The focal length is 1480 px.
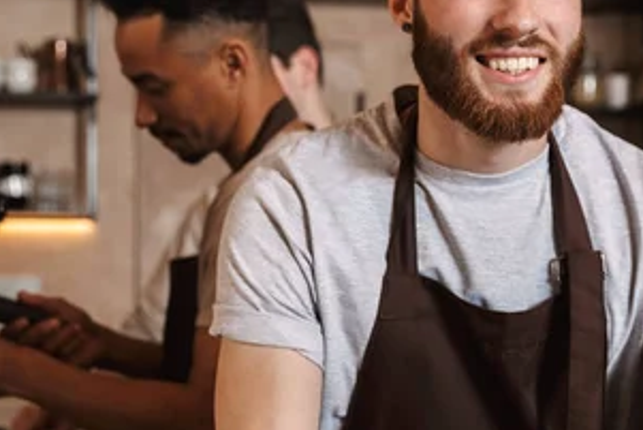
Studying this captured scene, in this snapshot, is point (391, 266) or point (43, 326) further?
point (43, 326)

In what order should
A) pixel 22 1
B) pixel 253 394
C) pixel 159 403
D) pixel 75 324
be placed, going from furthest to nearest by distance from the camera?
1. pixel 22 1
2. pixel 75 324
3. pixel 159 403
4. pixel 253 394

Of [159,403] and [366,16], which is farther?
[366,16]

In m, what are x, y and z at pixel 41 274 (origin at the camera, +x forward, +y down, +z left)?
(5.59, 0.23, 1.05)

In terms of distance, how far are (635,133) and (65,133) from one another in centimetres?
228

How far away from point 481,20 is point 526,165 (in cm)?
19

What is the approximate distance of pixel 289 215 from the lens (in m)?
1.61

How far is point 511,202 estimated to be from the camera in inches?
64.9

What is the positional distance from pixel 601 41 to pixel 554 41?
4.68m

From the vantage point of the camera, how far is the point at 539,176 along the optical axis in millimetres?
1656

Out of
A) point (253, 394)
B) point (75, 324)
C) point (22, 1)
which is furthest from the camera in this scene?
point (22, 1)

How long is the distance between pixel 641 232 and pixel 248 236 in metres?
0.43

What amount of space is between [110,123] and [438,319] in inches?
163

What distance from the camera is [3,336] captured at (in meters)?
2.54

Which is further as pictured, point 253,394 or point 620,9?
point 620,9

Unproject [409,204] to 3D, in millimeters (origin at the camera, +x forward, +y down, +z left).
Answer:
(1636, -12, -97)

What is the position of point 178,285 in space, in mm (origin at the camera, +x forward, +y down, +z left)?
(2515, 120, 243)

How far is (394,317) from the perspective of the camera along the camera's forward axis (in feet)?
5.25

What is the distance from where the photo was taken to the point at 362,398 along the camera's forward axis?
1604 mm

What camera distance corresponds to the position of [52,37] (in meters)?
5.59

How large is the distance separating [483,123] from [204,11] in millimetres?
1065

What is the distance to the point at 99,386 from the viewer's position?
2260 millimetres

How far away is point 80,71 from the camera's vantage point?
5.45 m
